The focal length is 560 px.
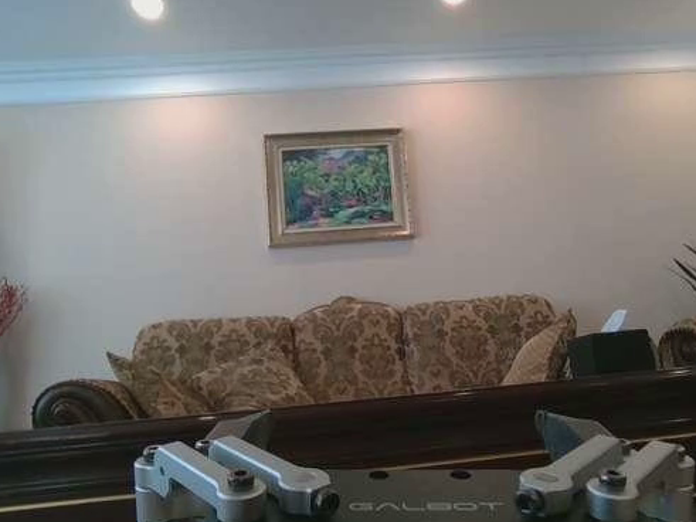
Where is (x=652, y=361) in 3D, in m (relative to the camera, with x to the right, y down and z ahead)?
(0.591, 0.193, 1.031)

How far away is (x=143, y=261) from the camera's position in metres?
3.017

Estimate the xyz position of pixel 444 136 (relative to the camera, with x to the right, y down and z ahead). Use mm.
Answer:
(558, -714, 3225)

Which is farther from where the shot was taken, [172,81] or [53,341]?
[172,81]

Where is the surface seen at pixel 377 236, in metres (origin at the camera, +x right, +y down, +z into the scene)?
(0.165, -0.134, 3.063)

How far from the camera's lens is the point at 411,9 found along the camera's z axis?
9.888 feet

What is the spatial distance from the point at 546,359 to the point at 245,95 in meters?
2.227

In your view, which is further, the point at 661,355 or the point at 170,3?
the point at 170,3

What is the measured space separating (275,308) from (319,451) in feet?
7.127

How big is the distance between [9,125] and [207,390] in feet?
6.649

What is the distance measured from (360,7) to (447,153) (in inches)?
35.35

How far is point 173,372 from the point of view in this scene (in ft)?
8.348

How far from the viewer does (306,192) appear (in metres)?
3.119

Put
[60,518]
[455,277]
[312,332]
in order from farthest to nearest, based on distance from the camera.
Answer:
[455,277] > [312,332] > [60,518]

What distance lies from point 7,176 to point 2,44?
687 mm

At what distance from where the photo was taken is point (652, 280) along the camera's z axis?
3018mm

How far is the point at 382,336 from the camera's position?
2644 mm

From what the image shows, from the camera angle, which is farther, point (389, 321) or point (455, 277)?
point (455, 277)

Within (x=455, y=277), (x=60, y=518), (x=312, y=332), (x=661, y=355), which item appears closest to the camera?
(x=60, y=518)

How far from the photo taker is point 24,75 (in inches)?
128.08

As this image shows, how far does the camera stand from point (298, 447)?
81.4 cm

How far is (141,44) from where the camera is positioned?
3.155 meters

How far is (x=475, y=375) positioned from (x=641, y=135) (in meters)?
1.873
